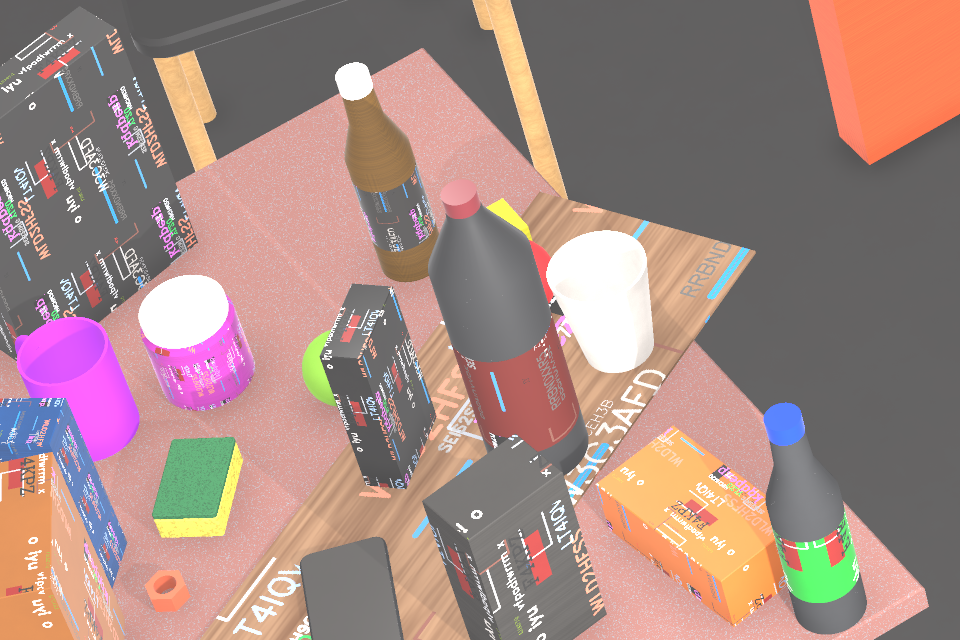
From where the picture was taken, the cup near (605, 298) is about 12 ft away.
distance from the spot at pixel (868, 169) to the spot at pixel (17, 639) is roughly 6 ft
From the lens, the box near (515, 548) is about 11 ft away.
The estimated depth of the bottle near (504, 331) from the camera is 12 ft.
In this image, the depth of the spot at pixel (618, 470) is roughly 12 ft.
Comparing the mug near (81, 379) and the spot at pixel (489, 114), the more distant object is the spot at pixel (489, 114).
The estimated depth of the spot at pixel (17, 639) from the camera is 11 ft.
